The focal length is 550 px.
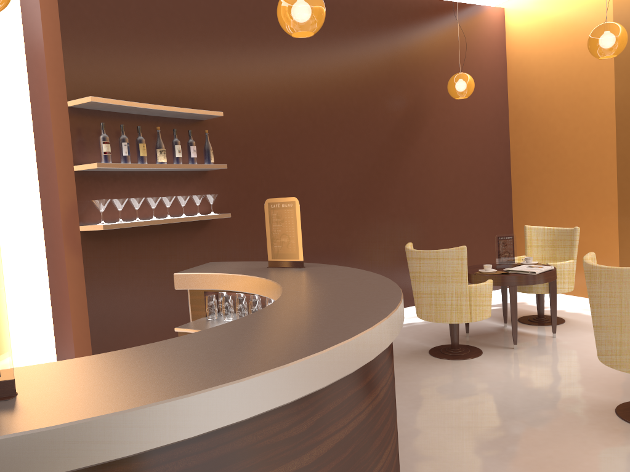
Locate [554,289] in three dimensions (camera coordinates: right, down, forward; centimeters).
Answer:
(229, 51, 521)

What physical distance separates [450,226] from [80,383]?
237 inches

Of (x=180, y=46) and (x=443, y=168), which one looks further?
(x=443, y=168)

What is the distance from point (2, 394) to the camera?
1249mm

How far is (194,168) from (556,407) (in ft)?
10.5

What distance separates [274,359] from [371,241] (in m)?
4.91

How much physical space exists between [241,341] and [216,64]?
12.7 feet

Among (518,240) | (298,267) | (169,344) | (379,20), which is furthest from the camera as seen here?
(518,240)

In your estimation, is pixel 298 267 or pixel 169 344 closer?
pixel 169 344

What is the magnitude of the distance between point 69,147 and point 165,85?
1.05 metres

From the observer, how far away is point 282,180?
18.0 ft

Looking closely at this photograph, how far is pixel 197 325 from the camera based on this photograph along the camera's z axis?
123 inches

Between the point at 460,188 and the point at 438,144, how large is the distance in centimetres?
65

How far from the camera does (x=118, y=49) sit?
4150 mm

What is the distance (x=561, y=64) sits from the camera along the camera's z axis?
6456 mm

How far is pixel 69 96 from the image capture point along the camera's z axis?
379 cm

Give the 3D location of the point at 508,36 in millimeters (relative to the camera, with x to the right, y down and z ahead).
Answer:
(2529, -2617, 7142)

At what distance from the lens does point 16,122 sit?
4270 mm

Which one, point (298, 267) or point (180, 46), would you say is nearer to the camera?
point (298, 267)

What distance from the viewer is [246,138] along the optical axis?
518 cm

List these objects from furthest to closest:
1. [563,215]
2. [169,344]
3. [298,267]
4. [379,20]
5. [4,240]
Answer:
[563,215] → [379,20] → [4,240] → [298,267] → [169,344]

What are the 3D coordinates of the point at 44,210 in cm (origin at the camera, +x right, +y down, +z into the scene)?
(-248, -24, 500)

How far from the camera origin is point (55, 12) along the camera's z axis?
3755 mm
